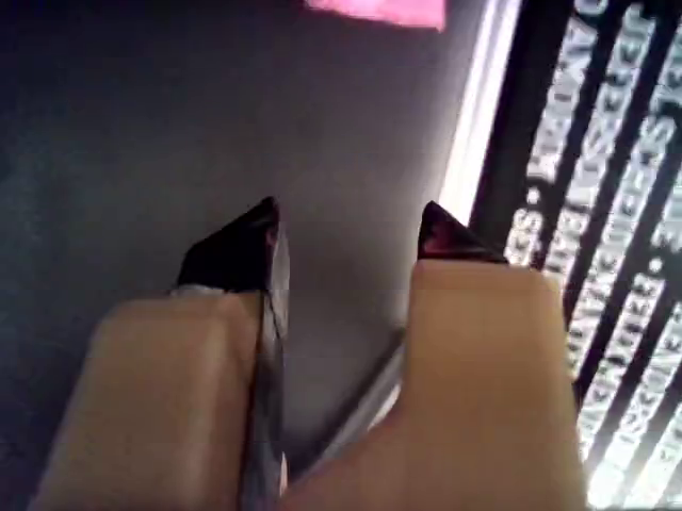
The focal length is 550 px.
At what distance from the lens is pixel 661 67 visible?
1.522ft

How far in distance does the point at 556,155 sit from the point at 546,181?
0.027m

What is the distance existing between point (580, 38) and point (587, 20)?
0.050ft

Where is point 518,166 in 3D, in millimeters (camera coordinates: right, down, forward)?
(172, -110, 549)

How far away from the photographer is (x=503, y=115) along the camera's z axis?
1.757 feet

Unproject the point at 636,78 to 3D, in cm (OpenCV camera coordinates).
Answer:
(25.5, -17.4, 47.5)

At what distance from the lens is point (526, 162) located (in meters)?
0.544

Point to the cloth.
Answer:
[384,12]

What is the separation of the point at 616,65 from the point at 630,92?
27 millimetres

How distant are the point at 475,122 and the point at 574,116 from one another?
3.64 inches

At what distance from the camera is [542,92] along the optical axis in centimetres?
51.3

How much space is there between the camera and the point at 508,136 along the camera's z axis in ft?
1.777

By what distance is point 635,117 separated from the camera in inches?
19.16

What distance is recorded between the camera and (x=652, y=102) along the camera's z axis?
0.476 metres

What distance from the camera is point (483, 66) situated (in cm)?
52.1
